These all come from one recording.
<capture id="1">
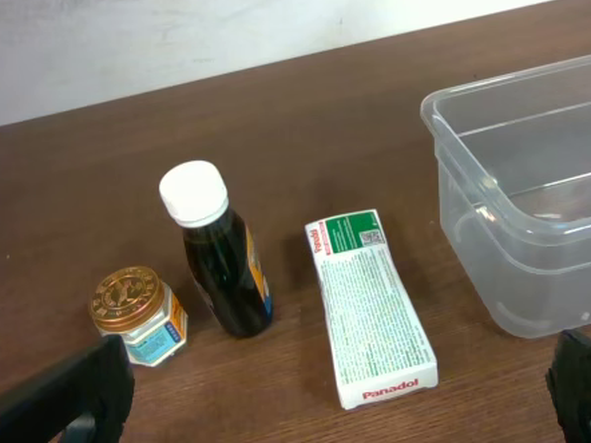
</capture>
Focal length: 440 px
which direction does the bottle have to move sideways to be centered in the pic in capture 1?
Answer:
Right.
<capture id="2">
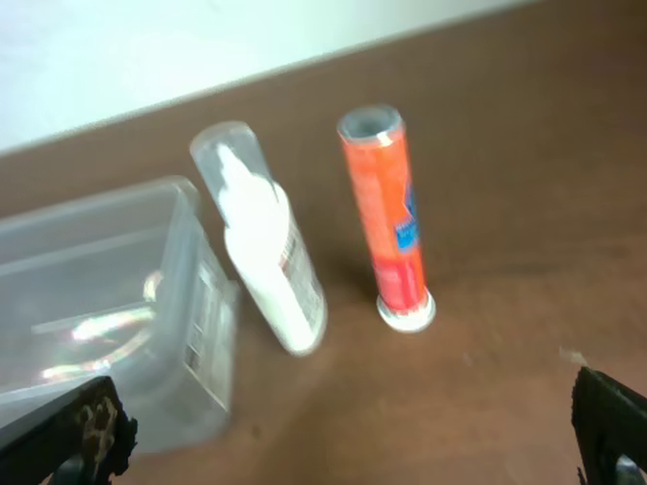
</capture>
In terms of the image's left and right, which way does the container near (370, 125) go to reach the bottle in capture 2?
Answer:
Left.
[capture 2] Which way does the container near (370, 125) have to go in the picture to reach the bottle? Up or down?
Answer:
Down.
